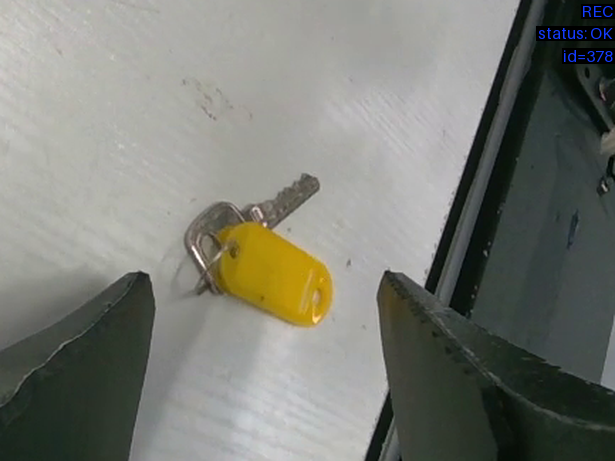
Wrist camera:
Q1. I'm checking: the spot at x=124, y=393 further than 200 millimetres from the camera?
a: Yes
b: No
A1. b

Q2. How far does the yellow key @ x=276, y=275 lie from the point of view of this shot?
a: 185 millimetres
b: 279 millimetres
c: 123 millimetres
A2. a

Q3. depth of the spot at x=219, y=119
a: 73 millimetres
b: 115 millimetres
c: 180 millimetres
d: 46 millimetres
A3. c

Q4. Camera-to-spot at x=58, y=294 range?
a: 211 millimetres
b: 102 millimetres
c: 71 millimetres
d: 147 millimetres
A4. d

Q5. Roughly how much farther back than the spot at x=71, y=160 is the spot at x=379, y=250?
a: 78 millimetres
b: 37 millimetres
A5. a

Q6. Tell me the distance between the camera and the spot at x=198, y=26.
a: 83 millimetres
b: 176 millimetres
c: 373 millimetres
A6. b

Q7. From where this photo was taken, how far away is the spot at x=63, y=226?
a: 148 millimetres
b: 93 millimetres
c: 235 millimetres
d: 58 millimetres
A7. a

